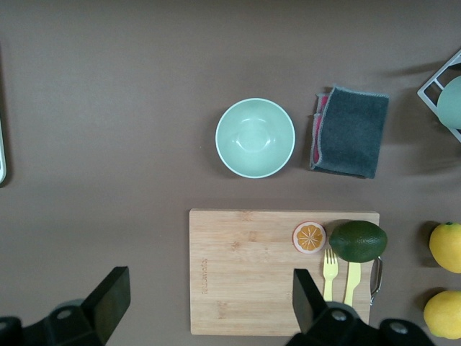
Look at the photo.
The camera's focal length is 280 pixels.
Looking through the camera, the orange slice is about 48.0 centimeters away.
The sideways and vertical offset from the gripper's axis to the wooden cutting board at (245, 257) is 3.8 centimeters to the right and 12.4 centimeters down.
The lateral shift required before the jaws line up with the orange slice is 14.8 centimeters to the right.
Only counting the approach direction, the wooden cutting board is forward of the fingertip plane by 31.3 centimeters.
